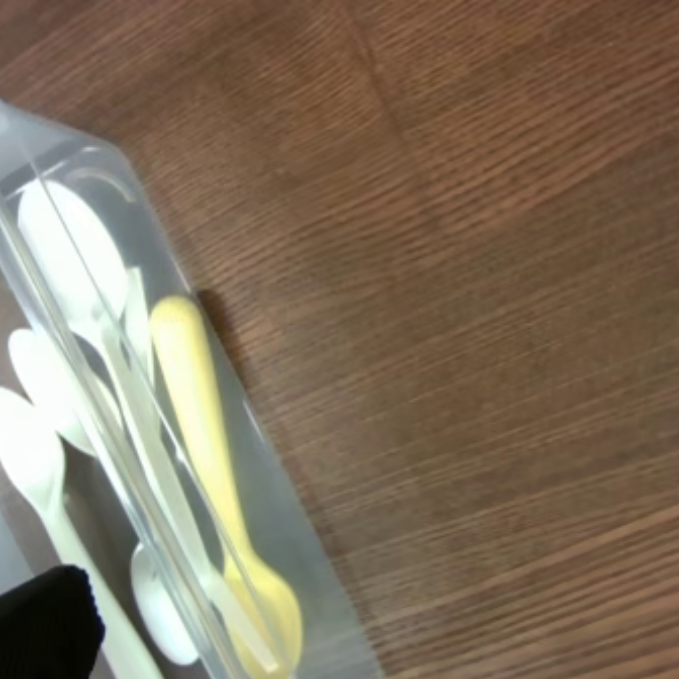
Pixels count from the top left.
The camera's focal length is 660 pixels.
claw tip to the yellow spoon at 178,330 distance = 0.182 m.
forward gap from fingertips along the tool axis to the thin white plastic spoon at 83,273 = 0.166 m.
the thin white plastic spoon at 83,273 left-right offset relative to the gripper = Left by 0.125 m.
